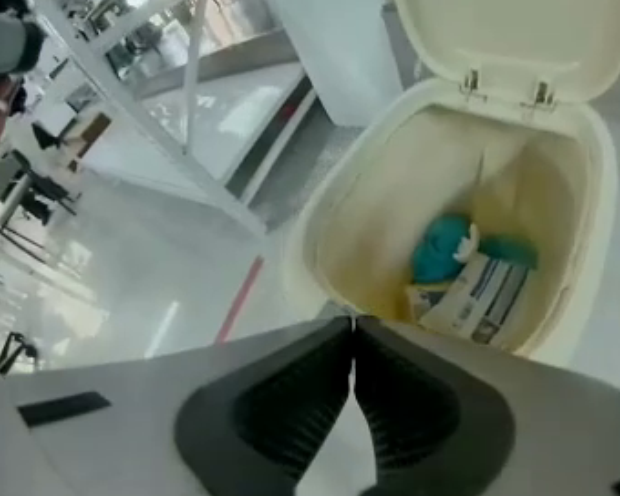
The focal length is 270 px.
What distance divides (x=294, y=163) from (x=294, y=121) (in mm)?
145

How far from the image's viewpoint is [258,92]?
2.909 ft

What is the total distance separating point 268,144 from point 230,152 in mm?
136

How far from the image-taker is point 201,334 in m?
0.81

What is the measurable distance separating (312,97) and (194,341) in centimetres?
87.8

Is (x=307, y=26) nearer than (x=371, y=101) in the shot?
Yes

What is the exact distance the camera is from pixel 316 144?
900mm

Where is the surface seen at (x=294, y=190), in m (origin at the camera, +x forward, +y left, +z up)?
(0.861, 0.052, 0.180)

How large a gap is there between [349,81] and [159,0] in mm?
547

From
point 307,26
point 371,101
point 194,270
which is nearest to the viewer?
point 307,26

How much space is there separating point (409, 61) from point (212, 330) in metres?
1.01

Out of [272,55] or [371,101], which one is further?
[272,55]

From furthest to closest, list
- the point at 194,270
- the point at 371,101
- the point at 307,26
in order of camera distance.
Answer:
the point at 194,270
the point at 371,101
the point at 307,26

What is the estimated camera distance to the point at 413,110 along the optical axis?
24.6cm

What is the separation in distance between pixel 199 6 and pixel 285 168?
562mm

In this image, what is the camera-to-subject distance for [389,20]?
0.58 meters

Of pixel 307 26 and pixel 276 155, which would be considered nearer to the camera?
pixel 307 26

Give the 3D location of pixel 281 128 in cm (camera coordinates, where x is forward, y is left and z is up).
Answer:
(85.2, 10.4, 39.1)

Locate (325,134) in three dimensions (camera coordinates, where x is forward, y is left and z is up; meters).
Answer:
(0.905, -0.048, 0.400)

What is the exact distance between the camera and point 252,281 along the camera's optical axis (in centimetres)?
79.8

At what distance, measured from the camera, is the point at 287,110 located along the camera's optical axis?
2.891 ft

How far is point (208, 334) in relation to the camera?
799 mm

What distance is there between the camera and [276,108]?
807 mm
